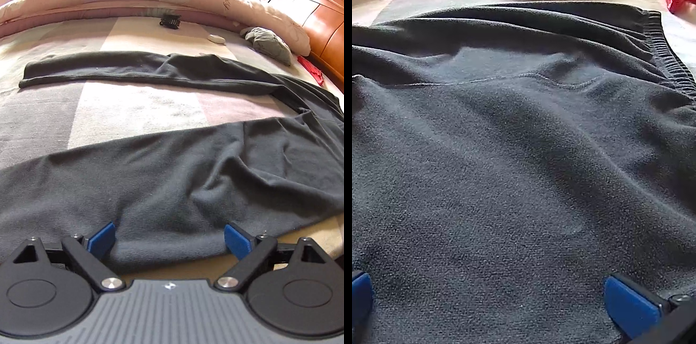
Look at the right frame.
Which is nearer to the camera, would you say: the spot at (598,18) or the spot at (436,305)? Answer in a sentence.
Answer:
The spot at (436,305) is closer to the camera.
Tell which is farther away: the spot at (640,101) or the spot at (359,49). Answer in a sentence.
Answer:
It would be the spot at (359,49).
The spot at (534,147): more than 9 cm from the lens or not?
Answer:
Yes
Judging from the image, how far is the spot at (640,101) from the spot at (598,18), in centimetres? Tell me briefly.
Answer:
Just about 15.4 cm.
